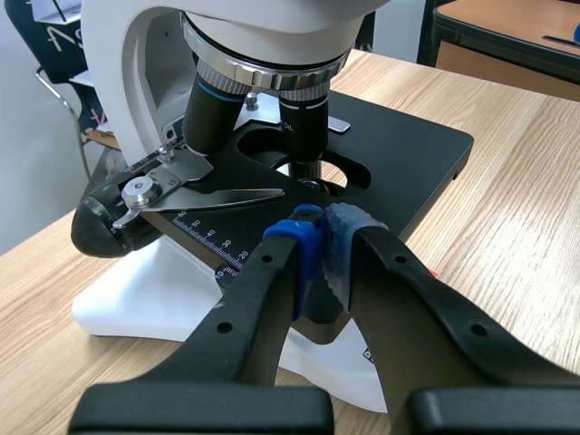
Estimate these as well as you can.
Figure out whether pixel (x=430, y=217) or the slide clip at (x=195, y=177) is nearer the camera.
the slide clip at (x=195, y=177)
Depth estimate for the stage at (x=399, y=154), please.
18.1 cm
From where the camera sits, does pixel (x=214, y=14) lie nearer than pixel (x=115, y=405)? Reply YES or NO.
NO
